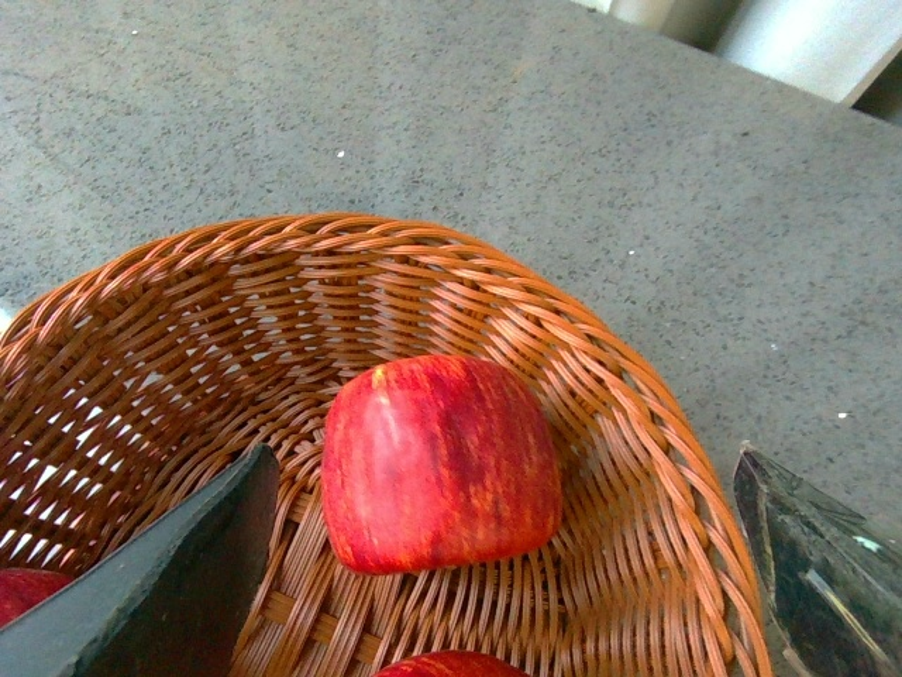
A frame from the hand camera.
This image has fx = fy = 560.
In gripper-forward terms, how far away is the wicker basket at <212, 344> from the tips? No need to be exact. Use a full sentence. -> The fingertips would draw level with the wicker basket at <212, 344> after a forward move of 9 centimetres.
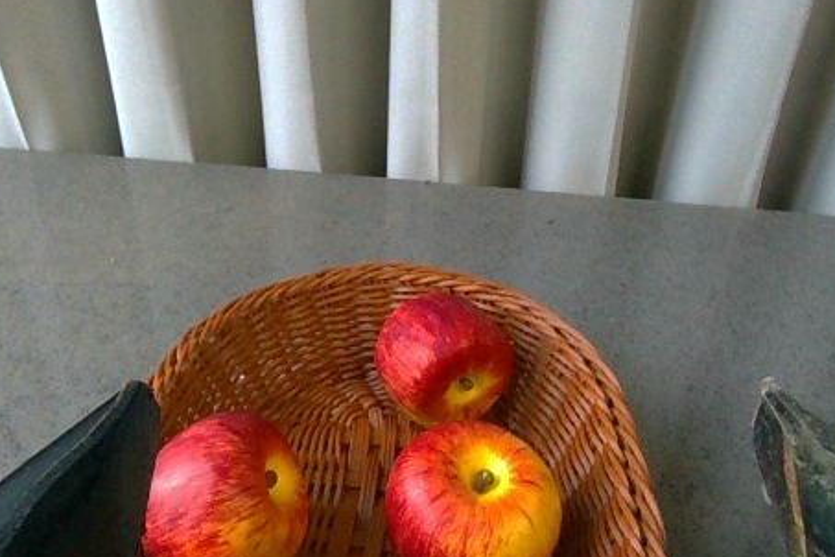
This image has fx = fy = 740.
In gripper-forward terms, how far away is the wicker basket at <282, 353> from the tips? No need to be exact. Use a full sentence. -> The fingertips would draw level with the wicker basket at <282, 353> after a forward move of 27 centimetres.
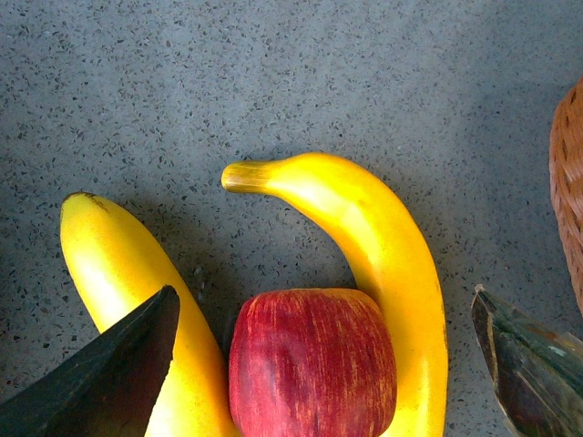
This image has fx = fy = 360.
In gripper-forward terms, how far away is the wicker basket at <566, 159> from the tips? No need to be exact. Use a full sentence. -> The fingertips would draw level with the wicker basket at <566, 159> after a forward move of 14 centimetres.
